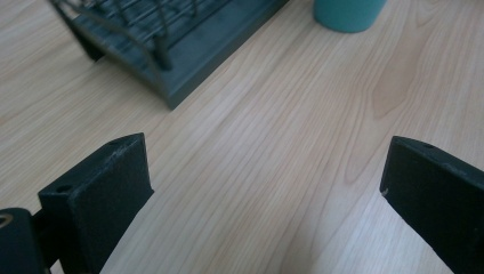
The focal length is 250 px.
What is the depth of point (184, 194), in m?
0.15
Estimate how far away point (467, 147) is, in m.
0.16
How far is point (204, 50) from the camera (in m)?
0.20
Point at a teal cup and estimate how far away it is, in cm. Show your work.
Position in the image: (345, 15)
Opposite edges: (314, 16), (377, 16)
Size in the image = 377 - 314 = 63 px
Physical size ~ 5.4 cm
Depth = focal length * physical size / size in the image = 250 * 5.4 / 63 = 21.4 cm
